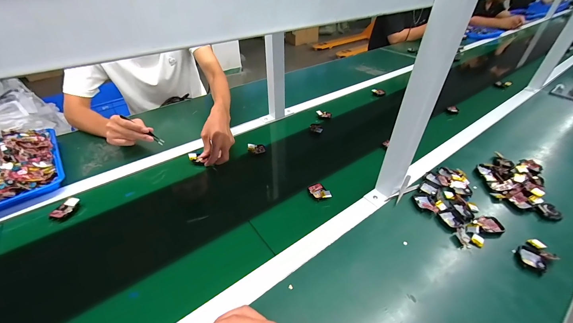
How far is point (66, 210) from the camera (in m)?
0.512
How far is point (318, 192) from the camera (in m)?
0.552
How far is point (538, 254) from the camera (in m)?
0.433
